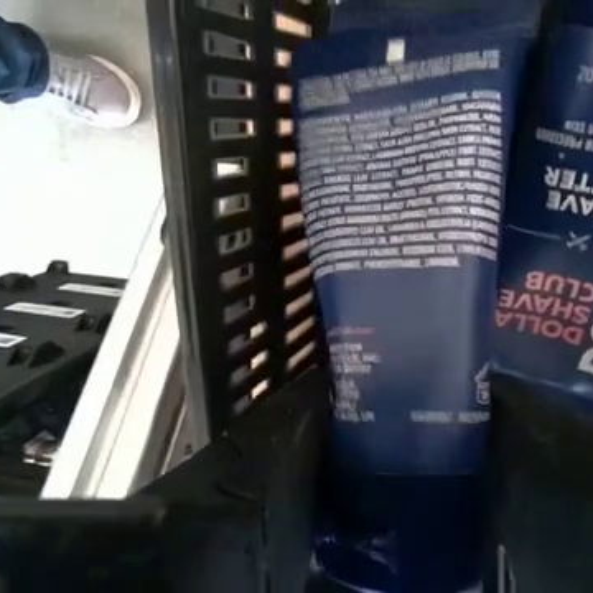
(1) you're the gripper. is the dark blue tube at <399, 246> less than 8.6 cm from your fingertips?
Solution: yes
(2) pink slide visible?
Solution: no
